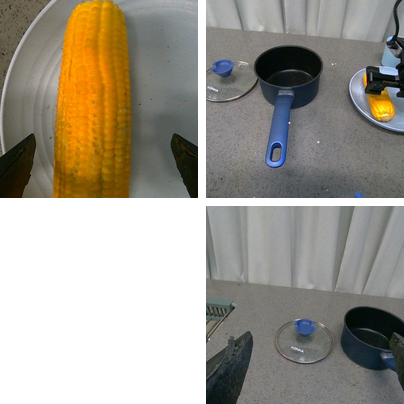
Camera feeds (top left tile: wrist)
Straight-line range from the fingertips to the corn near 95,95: 0.030 metres.
